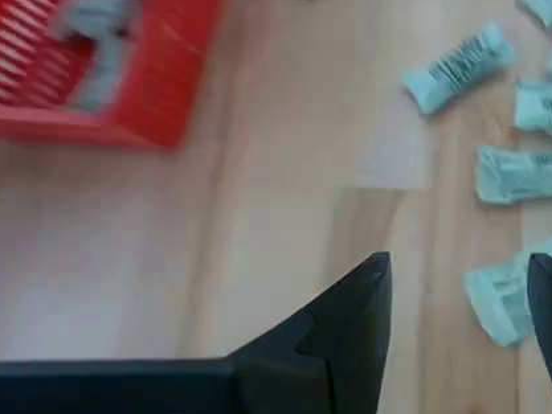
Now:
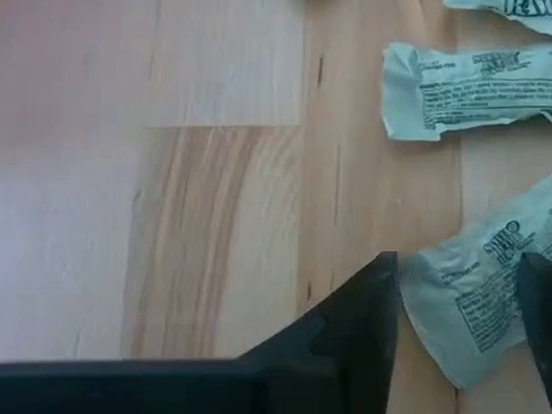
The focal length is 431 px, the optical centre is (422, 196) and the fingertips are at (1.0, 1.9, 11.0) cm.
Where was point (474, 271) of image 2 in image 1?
[522, 281]
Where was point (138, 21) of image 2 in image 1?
[336, 127]
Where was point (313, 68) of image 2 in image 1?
[434, 158]
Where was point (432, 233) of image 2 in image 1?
[502, 258]
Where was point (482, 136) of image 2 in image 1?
[535, 203]
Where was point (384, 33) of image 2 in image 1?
[475, 139]
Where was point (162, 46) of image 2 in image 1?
[348, 141]
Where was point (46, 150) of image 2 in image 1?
[281, 198]
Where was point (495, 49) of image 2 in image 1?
[542, 151]
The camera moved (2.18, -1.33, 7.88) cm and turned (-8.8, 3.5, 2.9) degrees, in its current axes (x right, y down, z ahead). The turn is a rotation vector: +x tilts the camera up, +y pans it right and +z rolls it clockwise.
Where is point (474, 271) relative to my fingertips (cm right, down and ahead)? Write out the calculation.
Same point in image 1: (522, 281)
Lens distortion: small
Without the rotation = (522, 281) rotated by (8.8, -3.5, -2.9) degrees = (495, 209)
Parallax in y = 209 − 271 = -62 px
Pixels from centre = 209 − 196 = 13 px
Depth = (focal length × move down − pixels from centre × move ahead) ÷ parallax = (431 × (-1.33) − 13 × 7.88) ÷ (-62) = (-573.23 − 102.44) ÷ (-62) = -675.67 ÷ (-62) = 10.9 cm
Right of the camera = (x − centre x) × depth ÷ focal length = (474 − 422) × 10.9 ÷ 431 = 1.3 cm
Down from the camera = (y − centre y) × depth ÷ focal length = (271 − 196) × 10.9 ÷ 431 = 1.9 cm
Offset = (right, down, depth) − fingertips = (1.3, 1.9, 10.9) − (1.0, 1.9, 11.0) = (0.3, 0.0, -0.1) cm
Would the fingertips close on that exact spot? yes
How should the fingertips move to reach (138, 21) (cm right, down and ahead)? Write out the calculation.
Same point in image 1: (336, 127)
Lens distortion: small
Without the rotation = (336, 127) rotated by (8.8, -3.5, -2.9) degrees = (299, 61)
Parallax in x = 299 − 138 = 161 px
Pixels from centre = 299 − 422 = -123 px
Depth = (focal length × move right − pixels from centre × move ahead) ÷ parallax = (431 × 2.18 − (-123) × 7.88) ÷ 161 = (939.58 − (-969.24)) ÷ 161 = 1908.82 ÷ 161 = 11.9 cm
Right of the camera ≈ -8.0 cm
Down from the camera ≈ -4.9 cm
Offset = (right, down, depth) − fingertips = (-8.0, -4.9, 11.9) − (1.0, 1.9, 11.0) = (-9.0, -6.8, 0.9) cm
Would the fingertips close on that exact spot? no
